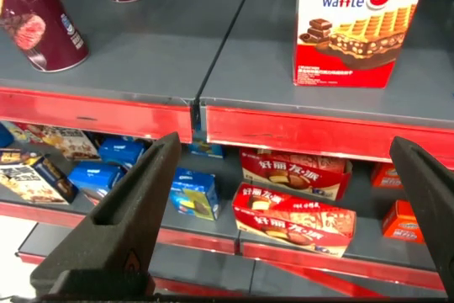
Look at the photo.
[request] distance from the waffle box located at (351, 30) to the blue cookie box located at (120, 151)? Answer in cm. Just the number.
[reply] 55.9
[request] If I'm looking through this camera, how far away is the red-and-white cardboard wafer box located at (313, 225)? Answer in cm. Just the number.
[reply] 51.0
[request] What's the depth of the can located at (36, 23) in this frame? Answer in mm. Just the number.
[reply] 299
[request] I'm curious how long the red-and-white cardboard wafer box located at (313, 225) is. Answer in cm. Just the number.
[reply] 23.3
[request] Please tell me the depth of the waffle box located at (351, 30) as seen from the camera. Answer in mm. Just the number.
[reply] 246
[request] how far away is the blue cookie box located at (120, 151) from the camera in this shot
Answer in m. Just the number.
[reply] 0.613
